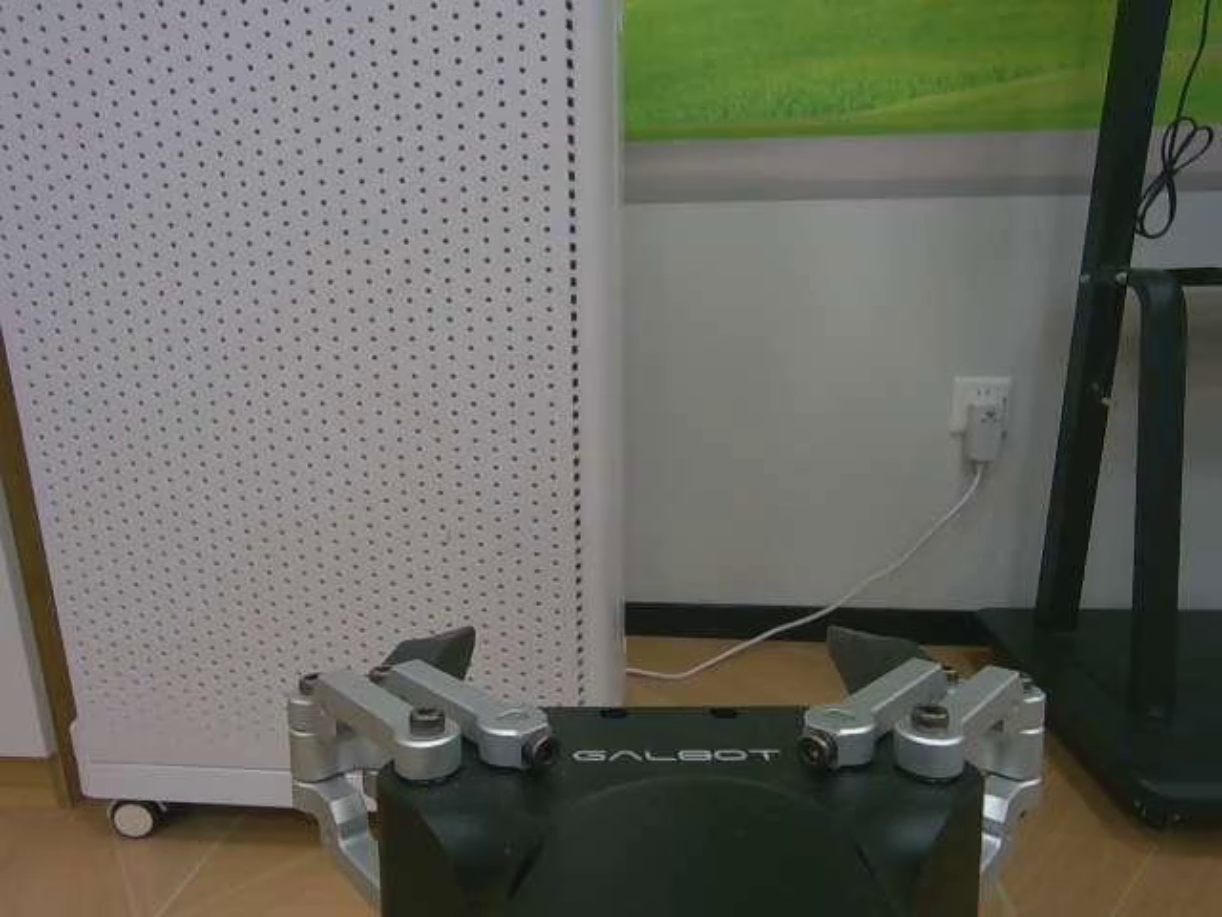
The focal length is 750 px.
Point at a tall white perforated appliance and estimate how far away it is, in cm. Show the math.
Location: (312, 268)
Edge pixels: (18, 402), (618, 400)
Apparent span = sqrt((618 - 18)^2 + (402 - 400)^2) = 600 px
True span ≈ 54.0 cm
Depth = focal length * true span / apparent span = 750 * 54.0 / 600 = 67.5 cm
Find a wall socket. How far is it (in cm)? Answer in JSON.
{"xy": [974, 390], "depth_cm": 109.9}
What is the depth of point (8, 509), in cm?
74.2
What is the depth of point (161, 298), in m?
0.636
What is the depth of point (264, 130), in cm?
59.5
